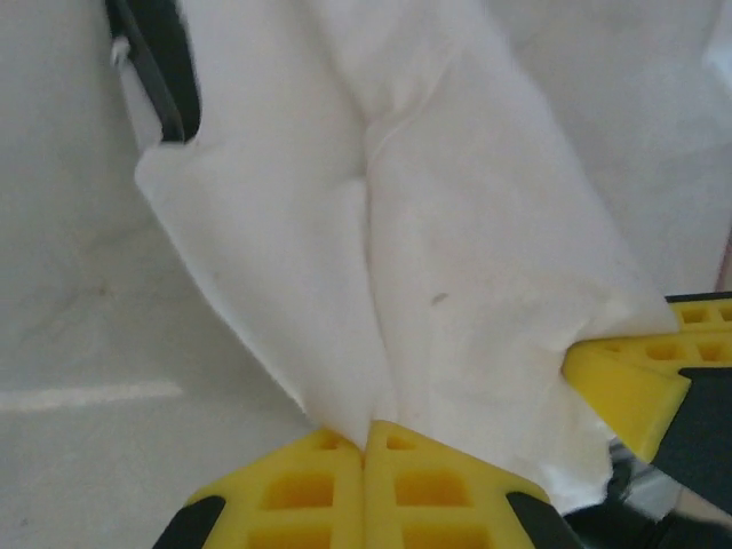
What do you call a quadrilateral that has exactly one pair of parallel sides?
A trapezoid (trapezium in British English)

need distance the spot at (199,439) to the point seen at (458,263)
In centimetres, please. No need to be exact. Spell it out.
Fifteen centimetres

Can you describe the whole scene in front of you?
A piece of soft white fabric with folds running through it lies over a pale surface. Yellow gripper fingers with black parts reach in at the bottom, and another yellow and black gripper is at the right edge, touching the cloth. A dark object is also visible at the upper left, against the edge of the fabric.

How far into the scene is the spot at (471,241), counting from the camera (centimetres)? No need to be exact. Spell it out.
Sixteen centimetres

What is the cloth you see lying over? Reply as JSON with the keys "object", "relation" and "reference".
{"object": "white cloth", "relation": "over", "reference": "pale surface"}

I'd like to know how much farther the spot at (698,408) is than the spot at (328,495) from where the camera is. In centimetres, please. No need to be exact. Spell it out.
Six centimetres

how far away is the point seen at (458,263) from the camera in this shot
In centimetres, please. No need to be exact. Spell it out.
Sixteen centimetres

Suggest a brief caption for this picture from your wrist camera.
Grippers handling white fabric

